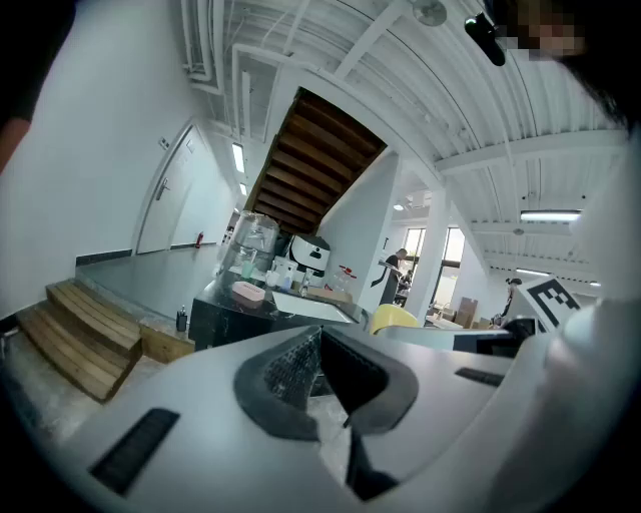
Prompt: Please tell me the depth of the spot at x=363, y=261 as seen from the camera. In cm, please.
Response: 160 cm

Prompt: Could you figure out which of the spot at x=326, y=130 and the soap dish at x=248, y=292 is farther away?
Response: The spot at x=326, y=130

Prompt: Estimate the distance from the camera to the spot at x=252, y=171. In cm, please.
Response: 362 cm

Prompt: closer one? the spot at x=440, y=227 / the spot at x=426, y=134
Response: The spot at x=426, y=134

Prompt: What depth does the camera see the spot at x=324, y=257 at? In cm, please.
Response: 204 cm

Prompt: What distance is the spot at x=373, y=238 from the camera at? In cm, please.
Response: 158 cm

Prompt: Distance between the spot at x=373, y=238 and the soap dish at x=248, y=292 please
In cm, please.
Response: 137 cm

